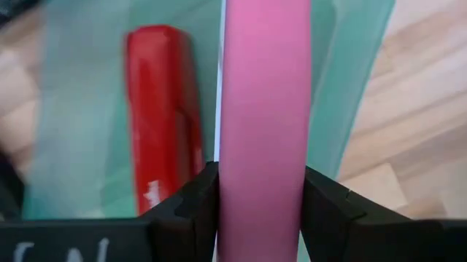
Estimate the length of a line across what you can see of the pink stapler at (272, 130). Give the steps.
True span ~ 3.1 cm
Edge pixels: (220, 129), (308, 132)
Apparent span = sqrt((308 - 220)**2 + (132 - 129)**2) = 88 px
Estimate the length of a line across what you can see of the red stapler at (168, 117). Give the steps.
True span ~ 5.3 cm
Edge pixels: (130, 121), (199, 115)
Apparent span = sqrt((199 - 130)**2 + (121 - 115)**2) = 69 px
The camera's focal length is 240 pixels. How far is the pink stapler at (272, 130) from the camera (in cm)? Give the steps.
Depth = focal length * true span / apparent span = 240 * 3.1 / 88 = 8.5 cm
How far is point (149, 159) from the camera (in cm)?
15.3
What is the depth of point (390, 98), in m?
0.19
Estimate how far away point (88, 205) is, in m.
0.22
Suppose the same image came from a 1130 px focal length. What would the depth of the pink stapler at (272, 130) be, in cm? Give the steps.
Depth = focal length * true span / apparent span = 1130 * 3.1 / 88 = 39.8 cm
